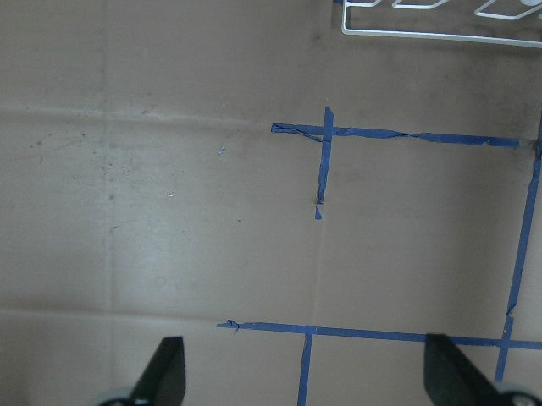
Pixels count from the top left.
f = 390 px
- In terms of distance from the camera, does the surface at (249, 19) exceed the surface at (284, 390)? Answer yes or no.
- no
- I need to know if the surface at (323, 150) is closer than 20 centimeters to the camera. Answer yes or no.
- no
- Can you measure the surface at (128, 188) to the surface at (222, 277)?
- 15.2 centimeters
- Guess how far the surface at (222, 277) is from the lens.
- 47.5 centimeters
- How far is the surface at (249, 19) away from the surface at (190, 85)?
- 9.7 centimeters
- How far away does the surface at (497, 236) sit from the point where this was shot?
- 45.9 centimeters
